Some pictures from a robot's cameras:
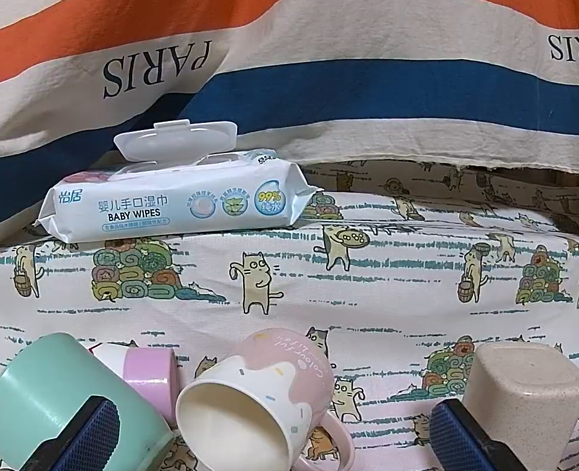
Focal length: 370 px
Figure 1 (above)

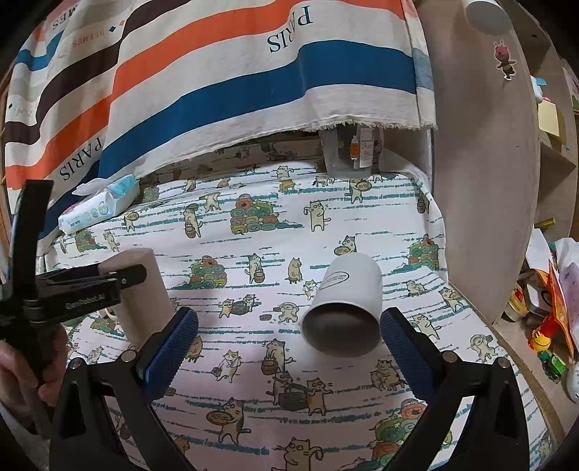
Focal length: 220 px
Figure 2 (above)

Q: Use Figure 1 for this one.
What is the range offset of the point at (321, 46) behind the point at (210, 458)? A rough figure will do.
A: 11 centimetres
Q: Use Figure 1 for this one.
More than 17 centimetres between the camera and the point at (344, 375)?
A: Yes
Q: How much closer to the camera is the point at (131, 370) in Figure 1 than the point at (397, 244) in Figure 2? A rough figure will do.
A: 12 centimetres
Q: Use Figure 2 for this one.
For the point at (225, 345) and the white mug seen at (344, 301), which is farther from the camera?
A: The point at (225, 345)
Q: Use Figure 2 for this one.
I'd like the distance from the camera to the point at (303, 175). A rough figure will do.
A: 37 centimetres
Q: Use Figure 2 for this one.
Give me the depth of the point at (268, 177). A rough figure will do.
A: 38 centimetres
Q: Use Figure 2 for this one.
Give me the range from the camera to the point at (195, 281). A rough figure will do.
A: 38 centimetres
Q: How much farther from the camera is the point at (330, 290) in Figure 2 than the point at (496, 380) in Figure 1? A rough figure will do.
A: 6 centimetres
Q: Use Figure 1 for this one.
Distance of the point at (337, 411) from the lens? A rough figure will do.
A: 29 centimetres
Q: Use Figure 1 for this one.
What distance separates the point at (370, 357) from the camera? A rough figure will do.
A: 32 centimetres
